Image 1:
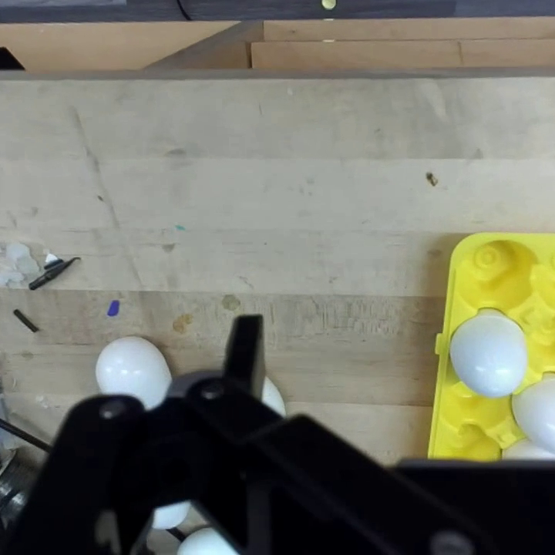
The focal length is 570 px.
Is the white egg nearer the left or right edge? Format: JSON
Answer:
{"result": "right"}
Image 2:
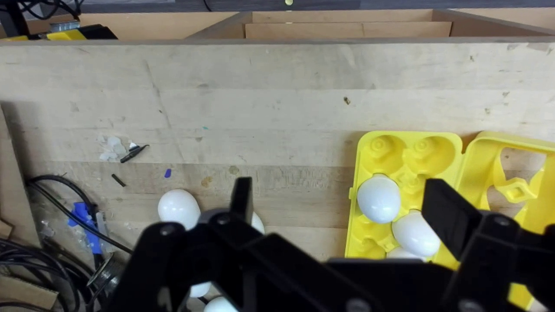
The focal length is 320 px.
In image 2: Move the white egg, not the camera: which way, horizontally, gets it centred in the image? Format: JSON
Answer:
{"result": "left"}
